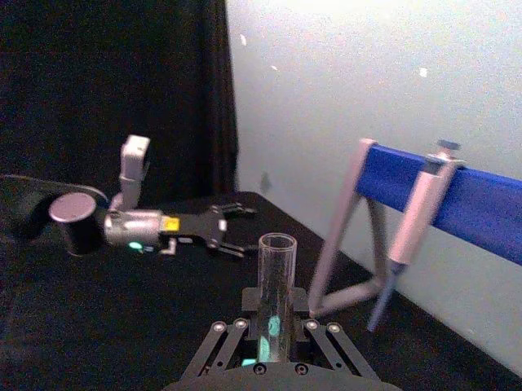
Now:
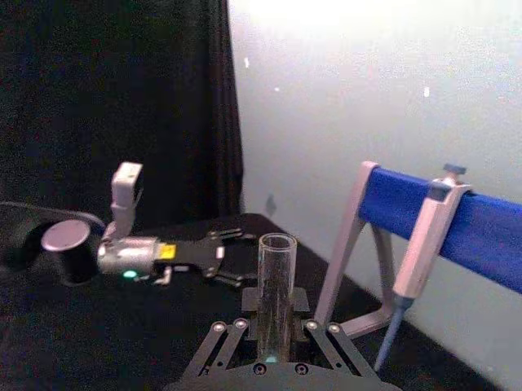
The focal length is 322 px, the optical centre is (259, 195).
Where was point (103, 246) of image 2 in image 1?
[109, 218]
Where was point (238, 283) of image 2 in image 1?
[241, 254]
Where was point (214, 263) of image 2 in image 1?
[217, 235]
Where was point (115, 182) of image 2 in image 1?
[124, 154]
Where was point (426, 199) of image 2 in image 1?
[421, 174]
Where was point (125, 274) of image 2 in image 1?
[130, 245]
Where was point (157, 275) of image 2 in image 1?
[162, 246]
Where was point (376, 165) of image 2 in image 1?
[373, 142]
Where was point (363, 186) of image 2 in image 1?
[360, 163]
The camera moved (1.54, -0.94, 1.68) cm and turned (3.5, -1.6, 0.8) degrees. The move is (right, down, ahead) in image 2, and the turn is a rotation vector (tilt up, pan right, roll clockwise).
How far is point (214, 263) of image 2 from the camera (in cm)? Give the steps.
In image 1: (217, 235)
Lens distortion: small
Corrected for the turn = (217, 235) rotated by (-3.5, 1.6, -0.8) degrees = (226, 256)
Shift in x = 226 - 214 = 12 px
Pixels from centre = 226 - 259 = -33 px
Depth = (focal length * move right - pixels from centre * move ahead) / shift = (322 * 1.54 - (-33) * 1.68) / 12 = (495.88 - (-55.44)) / 12 = 551.32 / 12 = 45.9 cm
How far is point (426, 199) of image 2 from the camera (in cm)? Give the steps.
In image 1: (421, 174)
Lens distortion: small
Corrected for the turn = (421, 174) rotated by (-3.5, 1.6, -0.8) degrees = (432, 191)
Shift in y = 191 - 199 = -8 px, too small to triangulate
Estimated depth: about 30.0 cm
